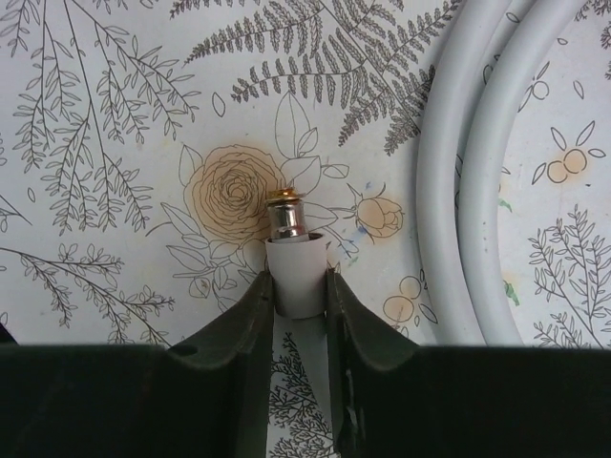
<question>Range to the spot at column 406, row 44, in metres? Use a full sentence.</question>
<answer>The spot at column 406, row 44 appears at a camera distance of 0.143 m.</answer>
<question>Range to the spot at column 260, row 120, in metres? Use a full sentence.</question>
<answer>The spot at column 260, row 120 appears at a camera distance of 0.146 m.</answer>
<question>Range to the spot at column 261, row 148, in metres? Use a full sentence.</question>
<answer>The spot at column 261, row 148 appears at a camera distance of 0.147 m.</answer>
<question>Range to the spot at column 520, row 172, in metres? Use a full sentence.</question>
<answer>The spot at column 520, row 172 appears at a camera distance of 0.148 m.</answer>
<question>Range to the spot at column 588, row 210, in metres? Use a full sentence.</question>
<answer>The spot at column 588, row 210 appears at a camera distance of 0.150 m.</answer>
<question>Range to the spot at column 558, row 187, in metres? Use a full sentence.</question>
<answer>The spot at column 558, row 187 appears at a camera distance of 0.149 m.</answer>
